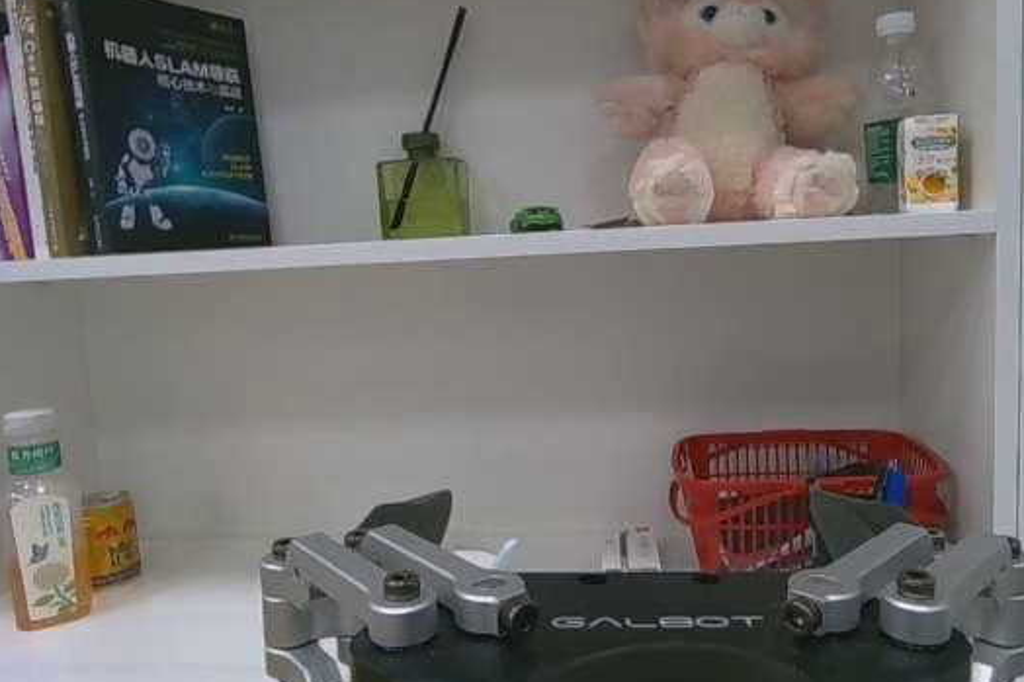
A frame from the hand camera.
How long is the small bottle at pixel (49, 563), measured along its longest visible side, in cm? Roughly is fine. Spell it out. twenty-one centimetres
Guess how far the red basket is from the lens. Report lengths in cm. Roughly is fine. Spell it out. sixty-eight centimetres
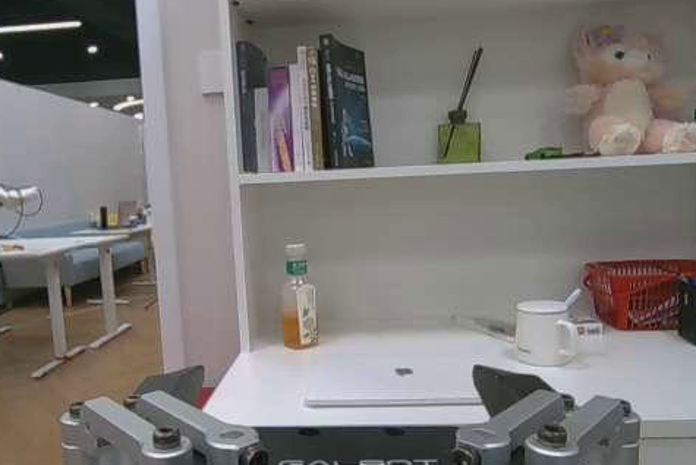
Guess how far the white mug is from the lens. Report lengths in cm. Roughly is fine. Spell it out. ninety-six centimetres
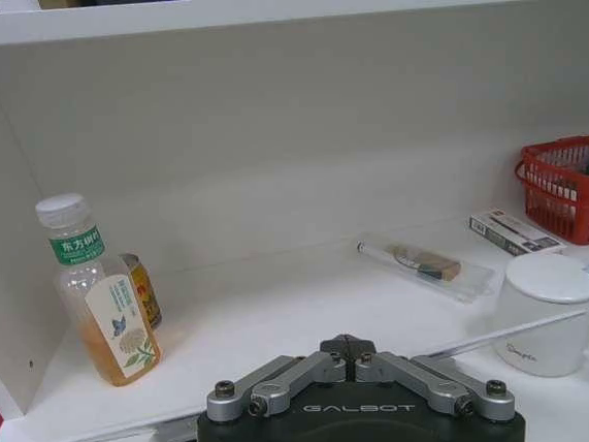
Guess how far the white mug is from the lens. Report lengths in cm. Roughly is fine. Spell it out. thirty-eight centimetres
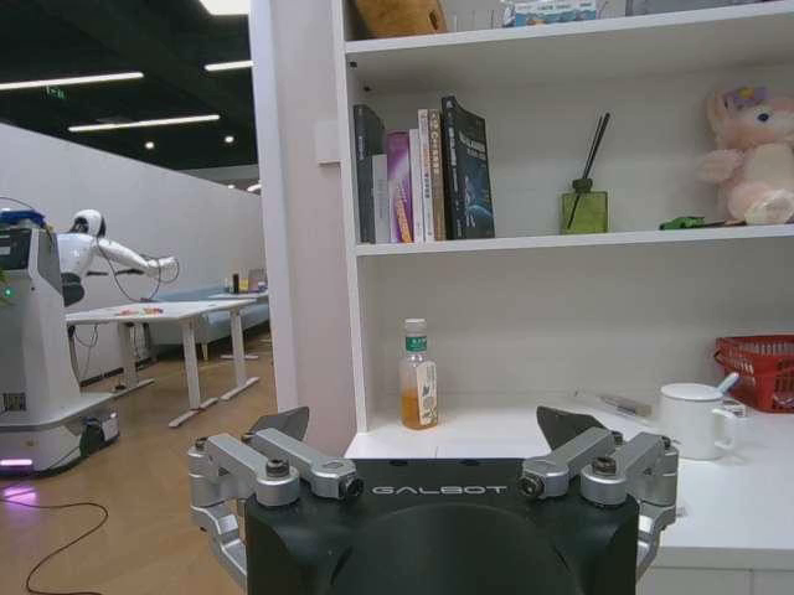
Guess how far the small bottle at pixel (417, 368) is from the lens. Report lengths in cm. Roughly is fine. Spell it out. eighty-nine centimetres
